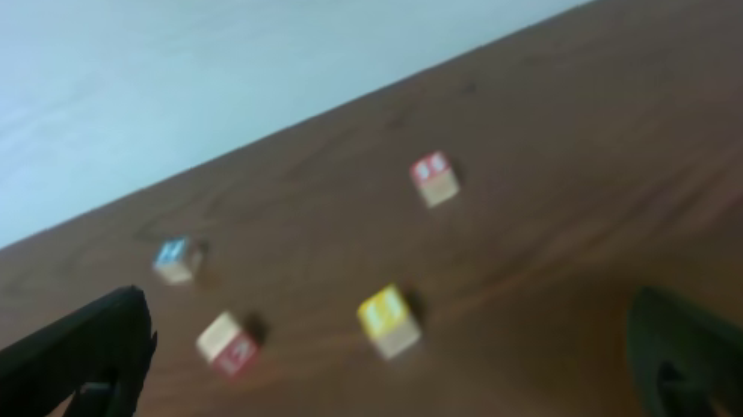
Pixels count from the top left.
Any idea how wide the block at (387, 319) is in mm? Leave out the unit.
32
